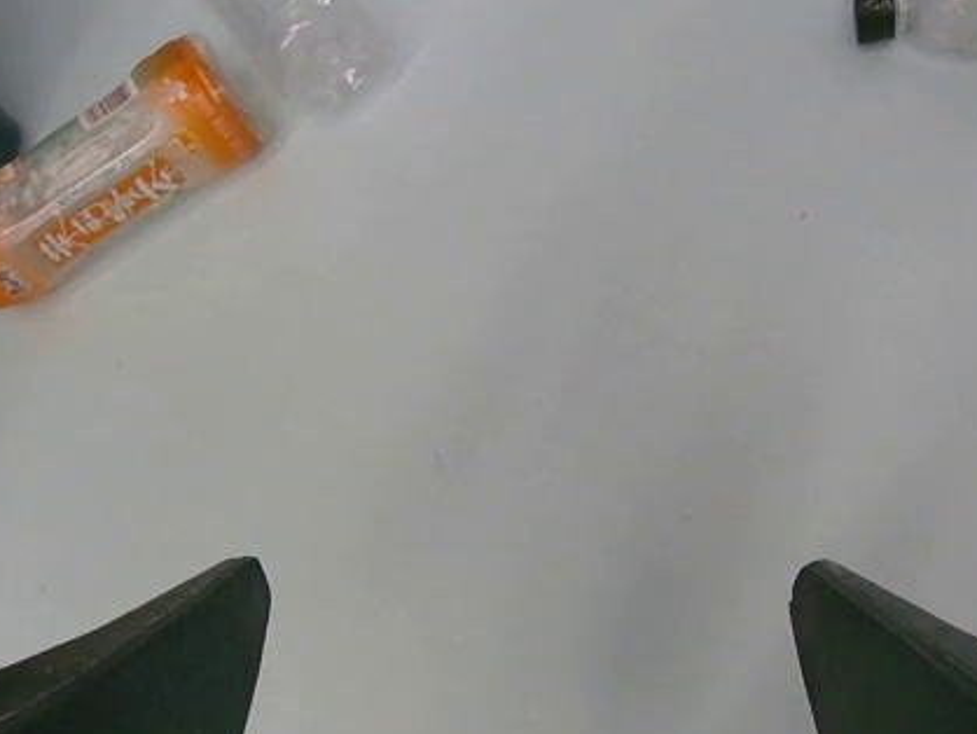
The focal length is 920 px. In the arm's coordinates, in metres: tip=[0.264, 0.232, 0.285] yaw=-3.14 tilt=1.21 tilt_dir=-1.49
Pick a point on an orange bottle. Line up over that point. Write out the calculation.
Orange bottle: pixel (1, 244)
Where the gripper would land: (654, 697)
Gap right in the image ≈ -0.312 m
Gap up in the image ≈ 0.221 m
Image right, in the arm's axes = (cos(yaw), sin(yaw)) = (cos(-3.14), sin(-3.14)) = (-1.000, -0.002)
Image up, in the arm's axes = (-sin(yaw), cos(yaw)) = (0.002, -1.000)
Move = gap right · image right + gap up · image up = -0.312 · (-1.000, -0.002) + 0.221 · (0.002, -1.000) = (0.312, -0.220) m
New position = tip + move = (0.264, 0.232) + (0.312, -0.220) = (0.576, 0.012) m
Distance to move = √(0.312² + (-0.220)²) = 0.382 m
Lined up to begin with (within 0.02 m)? 0.382 ≥ 0.02, so no
